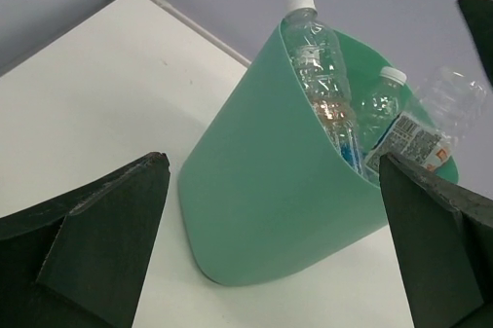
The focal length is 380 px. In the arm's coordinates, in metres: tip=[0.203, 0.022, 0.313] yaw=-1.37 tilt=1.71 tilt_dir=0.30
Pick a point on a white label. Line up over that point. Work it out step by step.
White label: pixel (411, 141)
Where the gripper would land: below the image
Gap right in the image ≈ 0.195 m
Gap up in the image ≈ 0.166 m
Image right, in the arm's axes = (cos(yaw), sin(yaw)) = (cos(-1.37), sin(-1.37)) = (0.199, -0.980)
Image up, in the arm's axes = (-sin(yaw), cos(yaw)) = (0.980, 0.199)
Move = gap right × image right + gap up × image up = 0.195 × (0.199, -0.980) + 0.166 × (0.980, 0.199) = (0.201, -0.158) m
Target = tip + move = (0.203, 0.022) + (0.201, -0.158) = (0.404, -0.136) m
Length of the move = √(0.201² + (-0.158)²) = 0.256 m
Lined up to begin with (within 0.02 m)? 0.256 ≥ 0.02, so no
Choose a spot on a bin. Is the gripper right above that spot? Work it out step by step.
Bin: pixel (267, 200)
Where the gripper would land: below the image
Gap right in the image ≈ 0.084 m
Gap up in the image ≈ 0.103 m
Image right, in the arm's axes = (cos(yaw), sin(yaw)) = (cos(-1.37), sin(-1.37)) = (0.199, -0.980)
Image up, in the arm's axes = (-sin(yaw), cos(yaw)) = (0.980, 0.199)
Move = gap right × image right + gap up × image up = 0.084 × (0.199, -0.980) + 0.103 × (0.980, 0.199) = (0.118, -0.062) m
Target = tip + move = (0.203, 0.022) + (0.118, -0.062) = (0.321, -0.040) m
Length of the move = √(0.118² + (-0.062)²) = 0.133 m
Lined up (within 0.02 m)? 0.133 ≥ 0.02, so no
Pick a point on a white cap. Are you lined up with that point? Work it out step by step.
White cap: pixel (300, 0)
Where the gripper would land: below the image
Gap right in the image ≈ 0.037 m
Gap up in the image ≈ 0.236 m
Image right, in the arm's axes = (cos(yaw), sin(yaw)) = (cos(-1.37), sin(-1.37)) = (0.199, -0.980)
Image up, in the arm's axes = (-sin(yaw), cos(yaw)) = (0.980, 0.199)
Move = gap right × image right + gap up × image up = 0.037 × (0.199, -0.980) + 0.236 × (0.980, 0.199) = (0.239, 0.011) m
Target = tip + move = (0.203, 0.022) + (0.239, 0.011) = (0.442, 0.033) m
Length of the move = √(0.239² + 0.011²) = 0.239 m
Lined up (within 0.02 m)? 0.239 ≥ 0.02, so no
